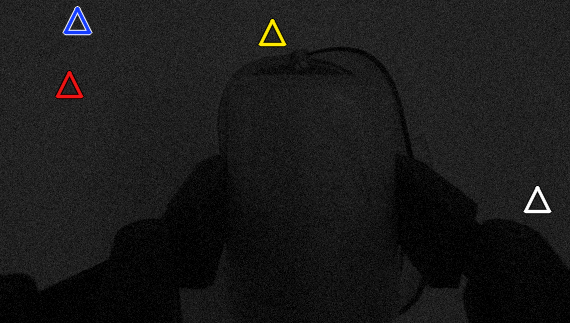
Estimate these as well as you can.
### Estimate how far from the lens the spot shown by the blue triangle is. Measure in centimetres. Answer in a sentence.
As far as I can tell, the spot shown by the blue triangle is 19.6 centimeters from the camera.

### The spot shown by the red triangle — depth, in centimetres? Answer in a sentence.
Seen from the camera, the spot shown by the red triangle lies at a depth of 18.7 centimeters.

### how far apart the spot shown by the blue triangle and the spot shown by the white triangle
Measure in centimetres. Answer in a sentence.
The spot shown by the blue triangle and the spot shown by the white triangle sit about 32.3 centimeters from each other.

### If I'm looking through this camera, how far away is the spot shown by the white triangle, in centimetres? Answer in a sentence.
The camera sees the spot shown by the white triangle at a depth of 18.3 centimeters.

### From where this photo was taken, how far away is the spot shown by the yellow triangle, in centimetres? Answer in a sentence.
From where the picture was taken, the spot shown by the yellow triangle is about 20.0 centimeters away.

